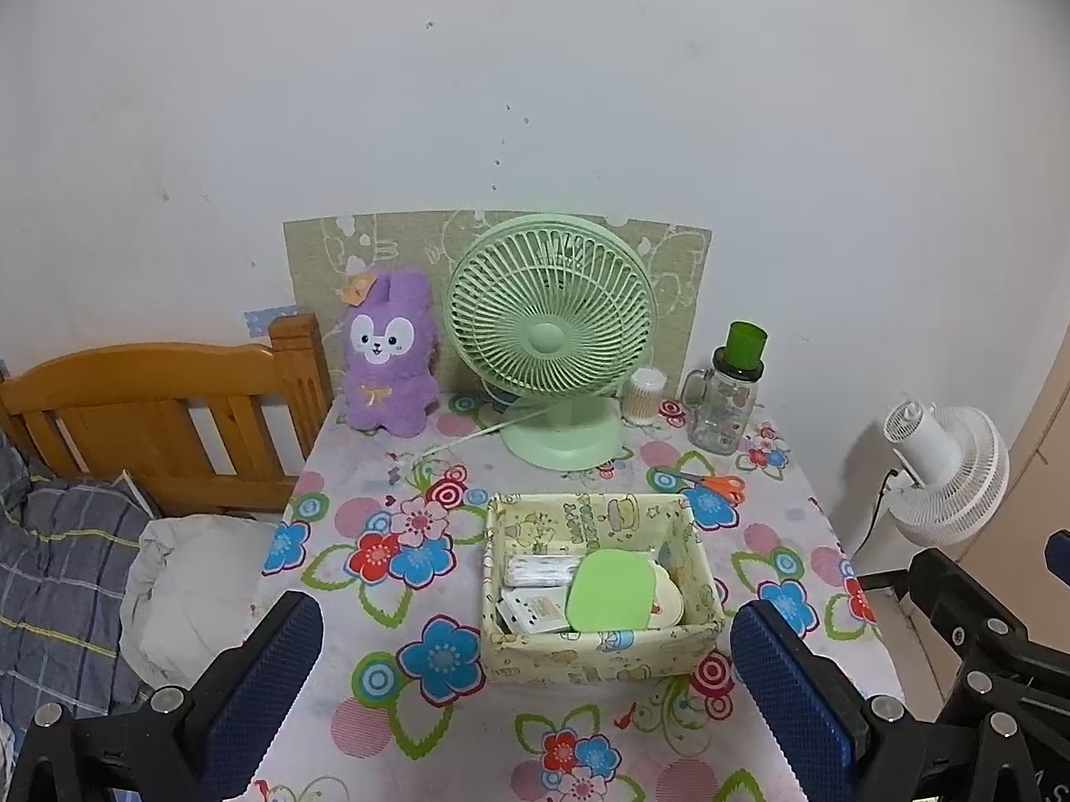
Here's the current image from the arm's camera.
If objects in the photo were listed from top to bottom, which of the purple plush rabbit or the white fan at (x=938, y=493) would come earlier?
the purple plush rabbit

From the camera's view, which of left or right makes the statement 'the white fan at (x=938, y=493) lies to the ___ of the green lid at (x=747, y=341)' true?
right

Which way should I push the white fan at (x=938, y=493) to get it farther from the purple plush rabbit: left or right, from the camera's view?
right

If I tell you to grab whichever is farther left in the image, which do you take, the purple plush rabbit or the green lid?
the purple plush rabbit

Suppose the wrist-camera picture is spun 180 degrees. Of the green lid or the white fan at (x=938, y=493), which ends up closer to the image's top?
the white fan

